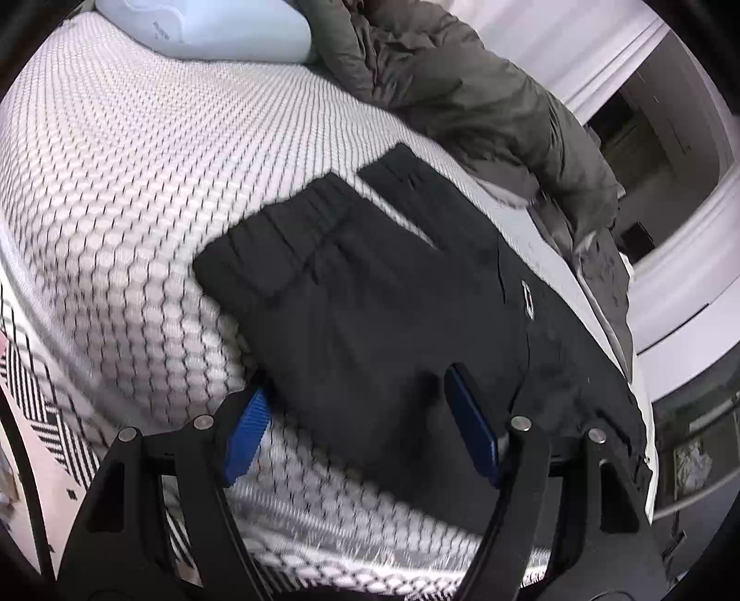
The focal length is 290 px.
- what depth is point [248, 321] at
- That's 0.121 metres.
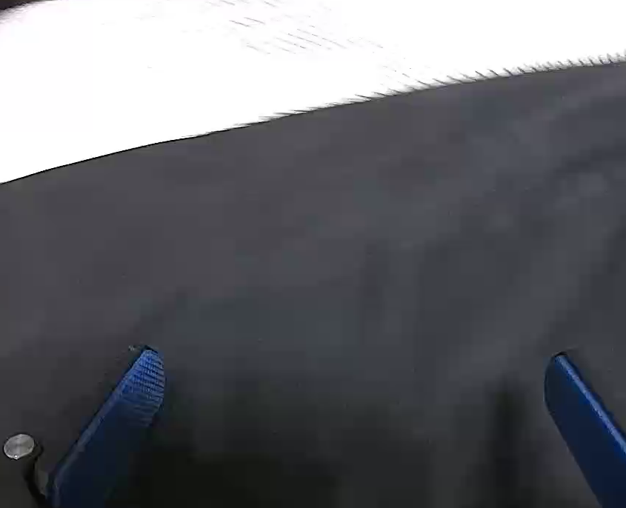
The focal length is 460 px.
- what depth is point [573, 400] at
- That's 0.092 metres.
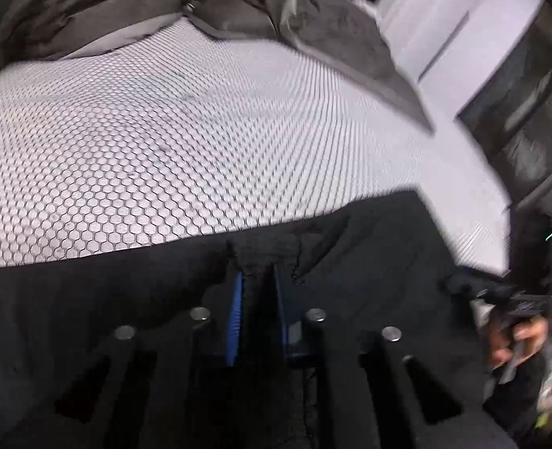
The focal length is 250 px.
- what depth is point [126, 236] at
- That's 0.165 metres.
